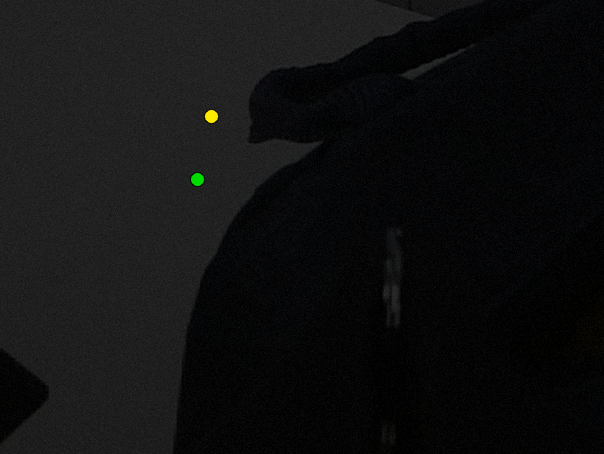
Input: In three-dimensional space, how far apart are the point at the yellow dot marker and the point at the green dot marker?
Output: Approximately 6.0 centimeters.
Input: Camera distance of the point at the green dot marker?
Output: Approximately 47.5 centimeters.
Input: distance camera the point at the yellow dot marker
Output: Approximately 51.9 centimeters.
